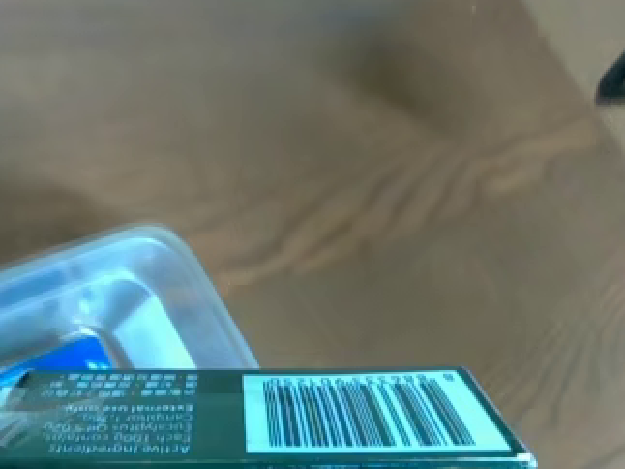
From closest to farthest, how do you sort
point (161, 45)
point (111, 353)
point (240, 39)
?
point (111, 353), point (161, 45), point (240, 39)

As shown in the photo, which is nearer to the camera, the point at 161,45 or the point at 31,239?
the point at 31,239

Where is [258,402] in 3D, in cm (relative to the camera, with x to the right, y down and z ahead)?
(-0.7, 2.1, 7.7)

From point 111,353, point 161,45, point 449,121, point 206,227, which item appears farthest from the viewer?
point 449,121

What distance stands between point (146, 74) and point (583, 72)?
54.0cm

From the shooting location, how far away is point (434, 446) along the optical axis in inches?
2.79

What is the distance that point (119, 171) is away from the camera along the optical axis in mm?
378

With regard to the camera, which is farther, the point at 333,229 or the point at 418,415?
the point at 333,229

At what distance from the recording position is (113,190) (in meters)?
0.371

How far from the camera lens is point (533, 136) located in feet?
2.136

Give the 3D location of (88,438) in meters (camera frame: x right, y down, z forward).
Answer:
(-0.025, 0.023, 0.067)

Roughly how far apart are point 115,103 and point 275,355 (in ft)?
0.629

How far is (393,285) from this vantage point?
0.459 m

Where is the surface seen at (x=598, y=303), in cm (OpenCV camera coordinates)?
(24.8, 6.1, 58.2)

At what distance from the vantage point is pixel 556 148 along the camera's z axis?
666 mm

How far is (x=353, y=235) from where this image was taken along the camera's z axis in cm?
46.0

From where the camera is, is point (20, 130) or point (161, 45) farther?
point (161, 45)

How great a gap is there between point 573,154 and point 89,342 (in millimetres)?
557

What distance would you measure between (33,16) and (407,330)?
1.071ft

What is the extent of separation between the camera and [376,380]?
8.3 centimetres

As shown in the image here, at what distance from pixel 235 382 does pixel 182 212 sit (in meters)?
0.320

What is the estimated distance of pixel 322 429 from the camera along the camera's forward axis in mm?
72
